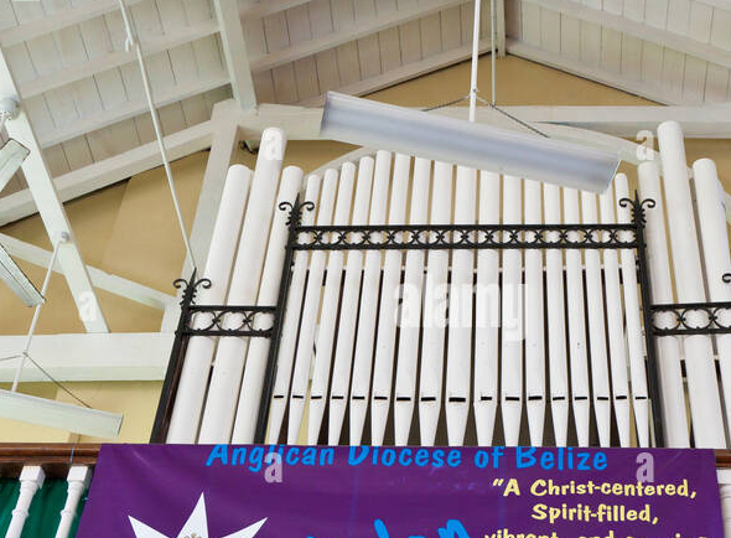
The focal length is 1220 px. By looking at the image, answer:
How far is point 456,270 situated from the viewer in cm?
697

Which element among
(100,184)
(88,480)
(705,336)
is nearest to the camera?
(88,480)

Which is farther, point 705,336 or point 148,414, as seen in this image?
point 148,414

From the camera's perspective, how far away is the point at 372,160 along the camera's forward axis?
26.1 feet

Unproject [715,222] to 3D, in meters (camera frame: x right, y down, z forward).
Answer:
(2.04, -0.27, 7.03)

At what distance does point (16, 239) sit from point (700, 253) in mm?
6555

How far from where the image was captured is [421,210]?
7.45m

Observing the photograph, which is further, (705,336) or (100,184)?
(100,184)

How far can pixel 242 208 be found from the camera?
7.48 m

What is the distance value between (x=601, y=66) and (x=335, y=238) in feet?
20.3

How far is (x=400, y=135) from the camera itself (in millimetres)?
5616

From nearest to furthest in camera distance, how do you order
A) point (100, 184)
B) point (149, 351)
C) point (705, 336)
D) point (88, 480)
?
point (88, 480)
point (705, 336)
point (149, 351)
point (100, 184)

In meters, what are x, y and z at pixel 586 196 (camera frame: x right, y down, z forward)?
(1.35, -0.44, 7.45)

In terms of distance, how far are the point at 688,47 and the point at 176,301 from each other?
533 centimetres

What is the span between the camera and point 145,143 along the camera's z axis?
12.3 meters

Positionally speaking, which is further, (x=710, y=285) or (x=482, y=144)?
(x=710, y=285)

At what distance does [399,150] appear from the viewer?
5.64 meters

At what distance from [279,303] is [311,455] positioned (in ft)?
6.34

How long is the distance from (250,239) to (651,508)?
3.32 metres

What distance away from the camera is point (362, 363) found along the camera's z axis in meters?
6.39

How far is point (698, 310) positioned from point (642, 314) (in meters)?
0.31

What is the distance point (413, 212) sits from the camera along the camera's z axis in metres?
7.46

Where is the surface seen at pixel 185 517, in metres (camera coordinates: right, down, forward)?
(-0.70, 0.97, 4.80)
